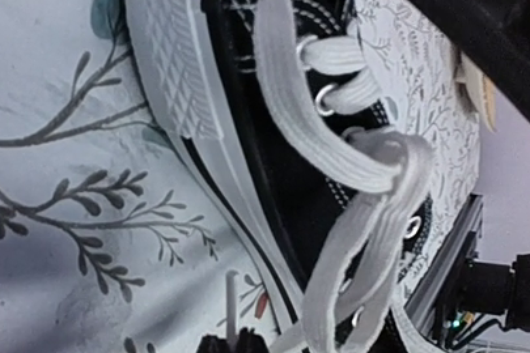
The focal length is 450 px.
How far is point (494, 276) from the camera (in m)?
0.435
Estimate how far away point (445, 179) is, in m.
0.398
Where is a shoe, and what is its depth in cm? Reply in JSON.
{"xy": [265, 93], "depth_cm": 9.1}
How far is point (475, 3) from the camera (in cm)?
8.4
